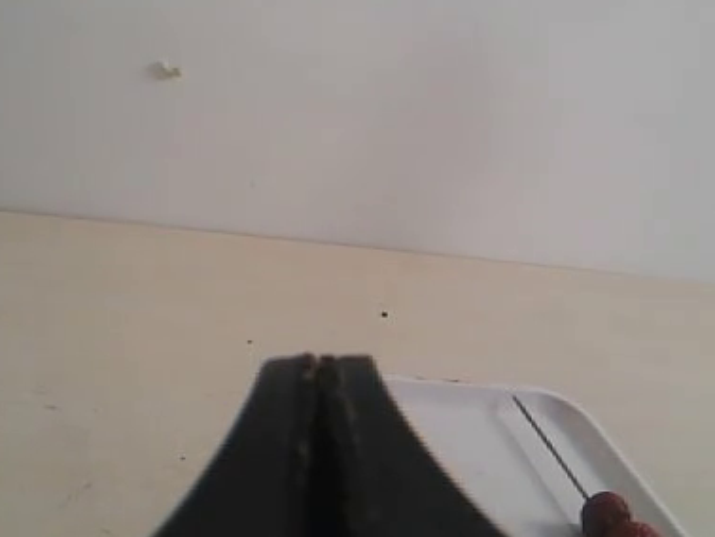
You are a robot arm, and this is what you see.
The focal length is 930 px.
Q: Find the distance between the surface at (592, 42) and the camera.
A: 76.8 centimeters
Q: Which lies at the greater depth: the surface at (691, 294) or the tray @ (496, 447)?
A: the surface at (691, 294)
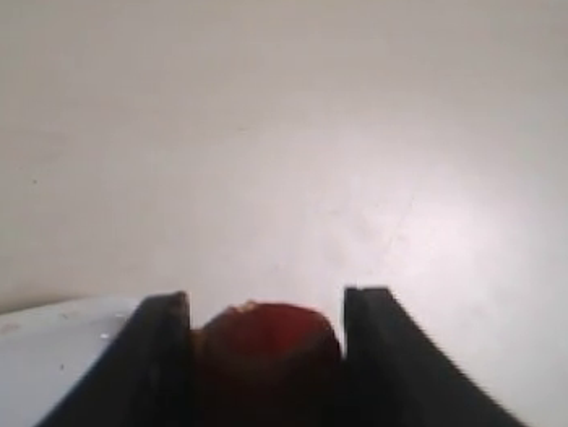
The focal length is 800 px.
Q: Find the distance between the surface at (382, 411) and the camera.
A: 9.5 centimeters
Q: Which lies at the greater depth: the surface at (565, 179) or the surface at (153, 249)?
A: the surface at (565, 179)
